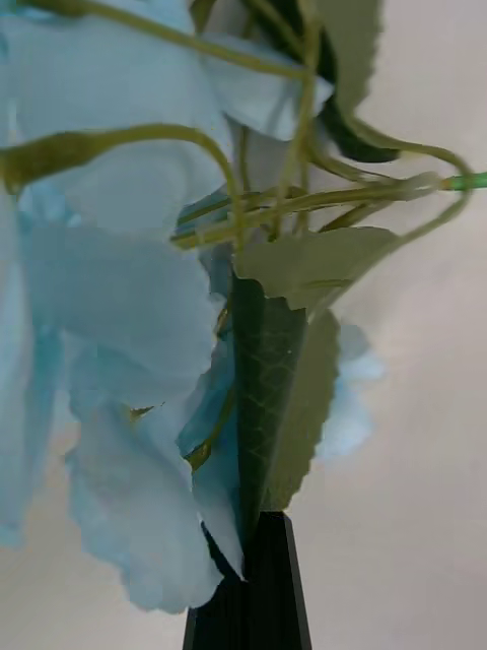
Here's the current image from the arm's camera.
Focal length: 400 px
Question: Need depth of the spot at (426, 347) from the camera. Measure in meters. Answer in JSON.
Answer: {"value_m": 0.135}

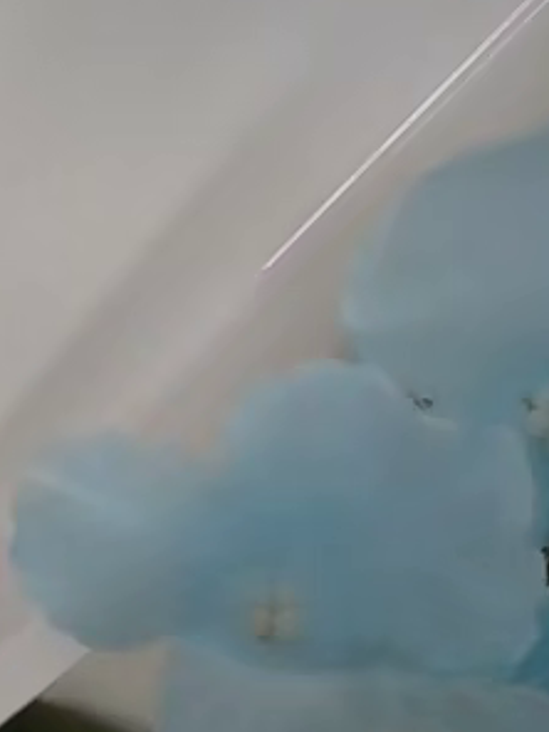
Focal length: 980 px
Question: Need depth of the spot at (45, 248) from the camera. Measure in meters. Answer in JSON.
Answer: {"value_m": 0.152}

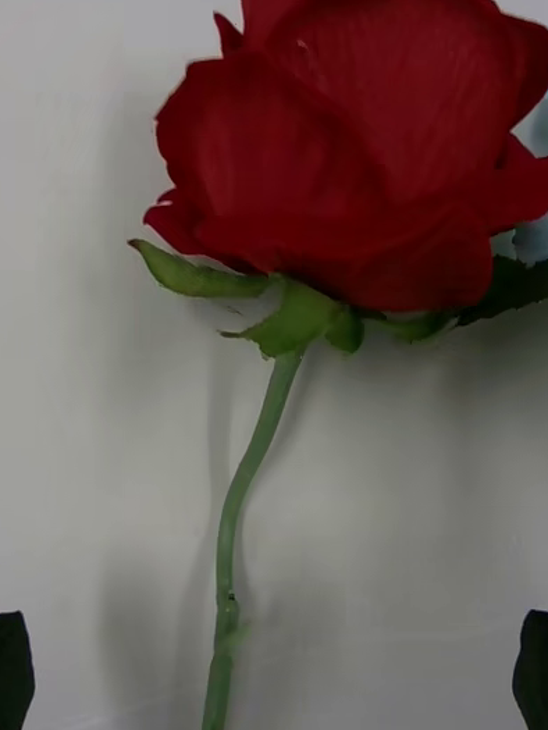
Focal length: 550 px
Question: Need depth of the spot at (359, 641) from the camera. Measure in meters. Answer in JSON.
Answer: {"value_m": 0.149}

